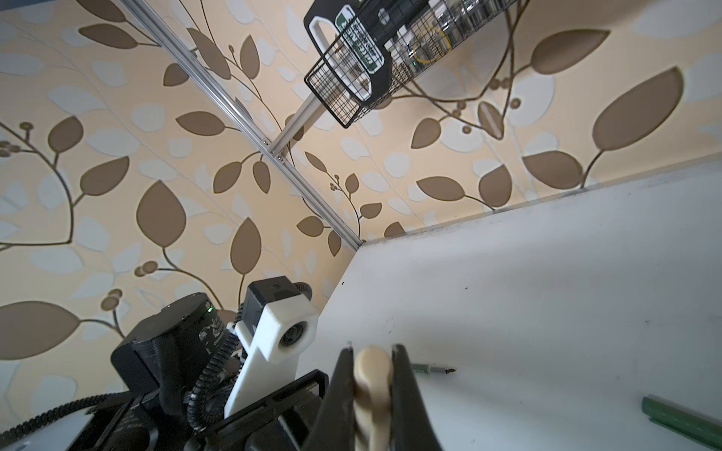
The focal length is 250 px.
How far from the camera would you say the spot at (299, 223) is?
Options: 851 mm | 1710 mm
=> 851 mm
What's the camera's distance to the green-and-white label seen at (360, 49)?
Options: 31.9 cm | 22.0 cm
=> 31.9 cm
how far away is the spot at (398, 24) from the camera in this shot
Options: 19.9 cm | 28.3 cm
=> 28.3 cm
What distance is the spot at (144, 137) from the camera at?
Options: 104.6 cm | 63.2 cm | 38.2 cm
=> 63.2 cm
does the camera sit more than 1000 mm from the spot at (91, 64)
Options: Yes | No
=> No
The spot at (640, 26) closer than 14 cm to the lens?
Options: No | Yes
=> No
